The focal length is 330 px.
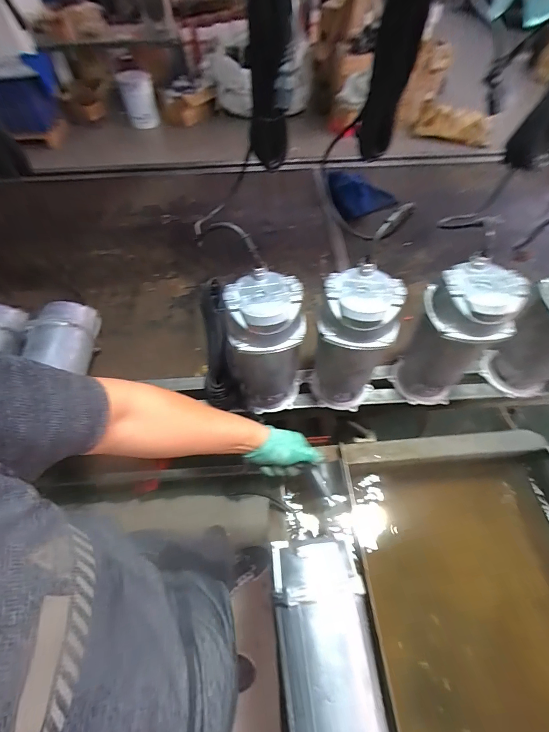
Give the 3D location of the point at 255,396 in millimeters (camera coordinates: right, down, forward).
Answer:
(-38, 63, 689)

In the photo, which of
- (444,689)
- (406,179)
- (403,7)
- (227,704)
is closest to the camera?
(227,704)

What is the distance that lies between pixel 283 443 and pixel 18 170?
719mm

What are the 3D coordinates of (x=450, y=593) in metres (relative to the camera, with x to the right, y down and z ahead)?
(0.364, 0.471, 0.687)

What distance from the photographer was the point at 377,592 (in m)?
0.729

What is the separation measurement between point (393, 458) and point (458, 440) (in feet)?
0.474

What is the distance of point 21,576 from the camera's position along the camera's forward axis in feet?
0.625

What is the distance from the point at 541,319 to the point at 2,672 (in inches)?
31.81

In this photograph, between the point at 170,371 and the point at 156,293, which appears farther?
the point at 156,293

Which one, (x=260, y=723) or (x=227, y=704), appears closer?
(x=227, y=704)

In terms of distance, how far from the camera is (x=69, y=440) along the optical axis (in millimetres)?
320

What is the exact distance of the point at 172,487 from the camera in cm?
146.3

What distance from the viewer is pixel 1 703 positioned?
15.7 centimetres

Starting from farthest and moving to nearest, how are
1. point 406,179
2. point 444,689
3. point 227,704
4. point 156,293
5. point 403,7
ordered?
point 406,179 > point 156,293 > point 444,689 > point 403,7 > point 227,704

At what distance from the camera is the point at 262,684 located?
1081 millimetres

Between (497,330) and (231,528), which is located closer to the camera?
(497,330)

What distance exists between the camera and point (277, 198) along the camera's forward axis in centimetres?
120.6

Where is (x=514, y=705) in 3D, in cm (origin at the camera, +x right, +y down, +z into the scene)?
(43.1, 61.0, 59.7)

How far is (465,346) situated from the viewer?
56.2cm

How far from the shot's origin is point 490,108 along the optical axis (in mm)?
470

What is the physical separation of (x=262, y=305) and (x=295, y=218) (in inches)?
29.18

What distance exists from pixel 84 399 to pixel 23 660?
8.77 inches

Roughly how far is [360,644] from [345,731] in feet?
0.272
